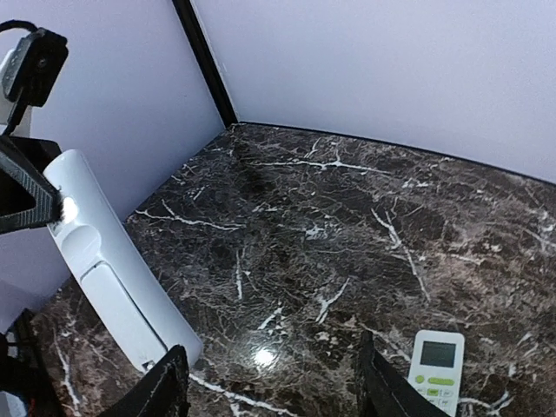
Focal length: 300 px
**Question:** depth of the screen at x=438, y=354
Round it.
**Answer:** The depth is 25 centimeters.

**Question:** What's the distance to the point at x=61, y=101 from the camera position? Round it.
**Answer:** Roughly 47 centimeters.

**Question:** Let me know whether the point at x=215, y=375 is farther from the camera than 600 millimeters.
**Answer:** no

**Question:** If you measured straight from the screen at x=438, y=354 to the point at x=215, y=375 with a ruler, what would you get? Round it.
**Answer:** Close to 25 centimeters.

